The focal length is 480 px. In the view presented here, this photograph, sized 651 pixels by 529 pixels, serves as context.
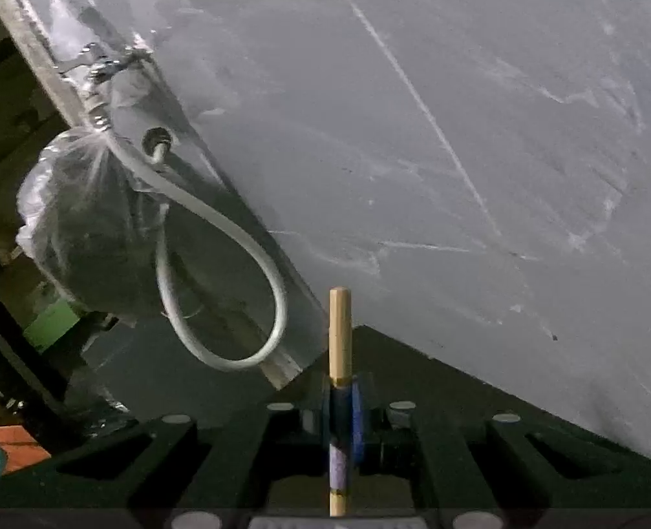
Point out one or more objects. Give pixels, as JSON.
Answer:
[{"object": "chopsticks", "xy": [341, 331]}]

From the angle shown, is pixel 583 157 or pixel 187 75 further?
pixel 187 75

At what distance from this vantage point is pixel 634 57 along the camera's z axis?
0.318 feet

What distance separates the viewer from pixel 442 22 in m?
0.149

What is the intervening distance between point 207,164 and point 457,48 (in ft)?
2.040

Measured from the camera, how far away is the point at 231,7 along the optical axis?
0.275 metres

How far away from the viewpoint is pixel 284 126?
0.352m

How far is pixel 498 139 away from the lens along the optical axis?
16.9 centimetres

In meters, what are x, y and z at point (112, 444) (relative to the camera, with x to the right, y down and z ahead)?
(-0.039, 0.033, 0.077)

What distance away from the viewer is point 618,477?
6.0cm

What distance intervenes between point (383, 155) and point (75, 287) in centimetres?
50.7

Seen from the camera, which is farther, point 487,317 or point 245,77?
point 245,77

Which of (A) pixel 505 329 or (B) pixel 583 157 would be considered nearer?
(B) pixel 583 157

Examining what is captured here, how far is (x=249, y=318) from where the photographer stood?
830 mm

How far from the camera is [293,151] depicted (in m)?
0.373

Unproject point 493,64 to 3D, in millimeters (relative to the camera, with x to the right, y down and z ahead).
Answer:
(56, -67, 144)

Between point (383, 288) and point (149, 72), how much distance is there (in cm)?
47.1

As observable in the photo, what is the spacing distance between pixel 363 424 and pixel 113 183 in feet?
1.928
